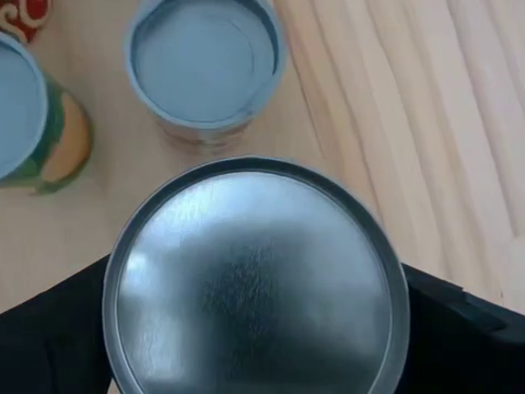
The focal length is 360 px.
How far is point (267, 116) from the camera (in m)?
0.242
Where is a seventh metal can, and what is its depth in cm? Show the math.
Position in the image: (255, 284)
Edges: (105, 276), (404, 276)
Size in the image = 404 - 105 = 299 px
Real size ≈ 6.6 cm
Distance from the camera = focal length × real size / size in the image = 360 × 6.6 / 299 = 7.9 cm
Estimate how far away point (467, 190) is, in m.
0.244
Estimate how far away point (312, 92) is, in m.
0.245
